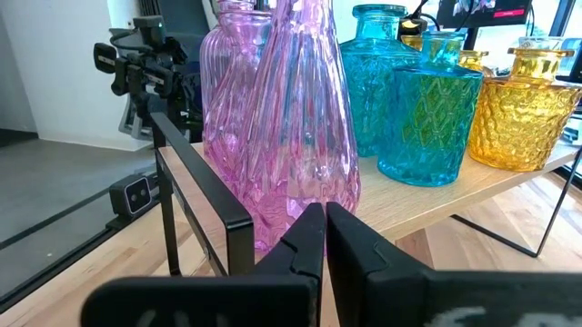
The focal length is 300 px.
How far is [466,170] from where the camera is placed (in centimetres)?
25.3

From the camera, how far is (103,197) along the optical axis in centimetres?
234.7

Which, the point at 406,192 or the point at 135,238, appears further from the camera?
the point at 135,238

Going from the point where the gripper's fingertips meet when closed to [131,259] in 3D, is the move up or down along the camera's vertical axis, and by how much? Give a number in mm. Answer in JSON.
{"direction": "down", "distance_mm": 94}

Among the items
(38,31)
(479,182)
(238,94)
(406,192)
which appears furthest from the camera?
(38,31)

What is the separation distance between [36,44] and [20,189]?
56.50 inches

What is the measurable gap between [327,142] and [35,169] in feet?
11.887

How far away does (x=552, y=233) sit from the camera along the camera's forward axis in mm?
426

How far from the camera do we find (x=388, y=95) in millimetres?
246

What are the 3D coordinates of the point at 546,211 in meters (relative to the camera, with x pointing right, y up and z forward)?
(0.416, -0.078, 0.486)

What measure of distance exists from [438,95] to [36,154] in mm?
4035

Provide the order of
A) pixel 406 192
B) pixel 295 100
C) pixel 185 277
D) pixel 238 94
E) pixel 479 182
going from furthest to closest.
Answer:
pixel 479 182 → pixel 406 192 → pixel 238 94 → pixel 295 100 → pixel 185 277

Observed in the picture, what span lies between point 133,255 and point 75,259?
0.205 ft

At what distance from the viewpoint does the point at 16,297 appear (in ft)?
0.952

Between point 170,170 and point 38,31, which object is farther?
point 38,31

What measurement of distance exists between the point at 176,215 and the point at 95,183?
269.7 cm

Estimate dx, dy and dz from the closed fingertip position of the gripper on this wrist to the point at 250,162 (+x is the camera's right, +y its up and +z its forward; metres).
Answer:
(-0.031, 0.019, 0.023)

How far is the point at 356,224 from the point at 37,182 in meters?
3.349

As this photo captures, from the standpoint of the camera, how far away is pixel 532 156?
0.250 metres

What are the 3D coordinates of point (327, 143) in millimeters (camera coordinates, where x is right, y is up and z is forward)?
(14, 9, 129)

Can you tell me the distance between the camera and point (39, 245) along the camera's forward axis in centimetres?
179.3

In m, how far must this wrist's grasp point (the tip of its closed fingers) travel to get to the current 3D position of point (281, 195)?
0.026

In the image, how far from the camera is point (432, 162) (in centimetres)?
21.5

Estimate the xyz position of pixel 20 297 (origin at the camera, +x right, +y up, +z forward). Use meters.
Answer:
(-0.274, -0.132, 0.291)

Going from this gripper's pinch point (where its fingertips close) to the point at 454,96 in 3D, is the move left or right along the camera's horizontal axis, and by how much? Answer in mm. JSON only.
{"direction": "right", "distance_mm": 95}

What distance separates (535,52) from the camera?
0.239m

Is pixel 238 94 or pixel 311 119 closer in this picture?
pixel 311 119
